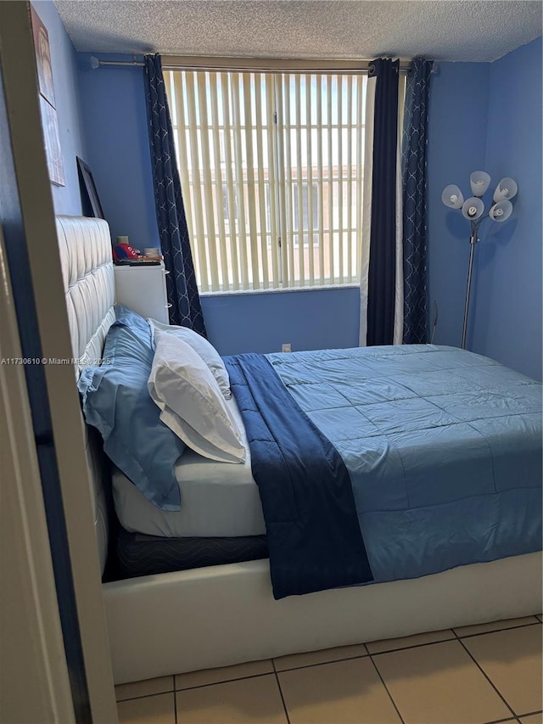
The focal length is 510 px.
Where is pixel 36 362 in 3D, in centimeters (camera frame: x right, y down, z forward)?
(-33, 0, 73)

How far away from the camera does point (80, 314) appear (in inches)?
67.6

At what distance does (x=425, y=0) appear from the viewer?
9.50ft

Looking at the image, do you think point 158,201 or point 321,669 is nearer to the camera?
point 321,669

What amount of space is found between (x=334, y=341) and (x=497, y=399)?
2278 mm

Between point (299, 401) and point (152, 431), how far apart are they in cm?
84

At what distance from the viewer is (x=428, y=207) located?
13.7ft

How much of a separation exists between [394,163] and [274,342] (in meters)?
1.68

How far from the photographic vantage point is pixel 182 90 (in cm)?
368

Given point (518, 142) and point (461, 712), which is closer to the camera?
point (461, 712)

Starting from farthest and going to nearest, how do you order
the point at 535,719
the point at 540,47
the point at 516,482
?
the point at 540,47 → the point at 516,482 → the point at 535,719

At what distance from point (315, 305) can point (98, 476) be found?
2.98m

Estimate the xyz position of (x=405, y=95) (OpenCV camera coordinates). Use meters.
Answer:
(1.03, -2.06, 3.96)

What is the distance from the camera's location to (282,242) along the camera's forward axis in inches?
160

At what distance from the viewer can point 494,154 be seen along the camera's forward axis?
4098 mm

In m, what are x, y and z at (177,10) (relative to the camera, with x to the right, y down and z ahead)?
(-0.53, -1.98, 2.89)

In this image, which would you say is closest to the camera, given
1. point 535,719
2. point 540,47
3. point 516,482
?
point 535,719

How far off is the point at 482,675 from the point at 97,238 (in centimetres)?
235

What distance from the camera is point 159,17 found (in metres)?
2.98

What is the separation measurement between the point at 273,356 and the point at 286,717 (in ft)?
6.18

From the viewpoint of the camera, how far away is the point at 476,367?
2686 mm

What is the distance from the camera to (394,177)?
398 cm

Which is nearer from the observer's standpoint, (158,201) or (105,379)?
(105,379)
